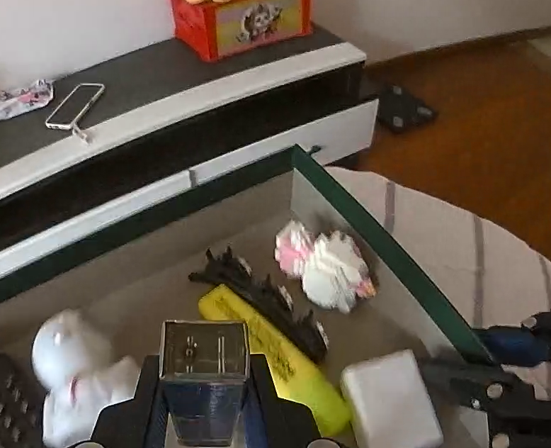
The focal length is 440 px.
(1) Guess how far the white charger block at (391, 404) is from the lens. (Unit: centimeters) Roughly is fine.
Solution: 19 cm
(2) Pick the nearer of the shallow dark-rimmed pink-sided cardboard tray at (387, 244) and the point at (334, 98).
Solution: the shallow dark-rimmed pink-sided cardboard tray at (387, 244)
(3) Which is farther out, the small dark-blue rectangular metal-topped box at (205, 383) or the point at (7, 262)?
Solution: the point at (7, 262)
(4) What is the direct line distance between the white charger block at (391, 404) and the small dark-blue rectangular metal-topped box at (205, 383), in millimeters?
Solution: 128 mm
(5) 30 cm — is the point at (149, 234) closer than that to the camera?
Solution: yep
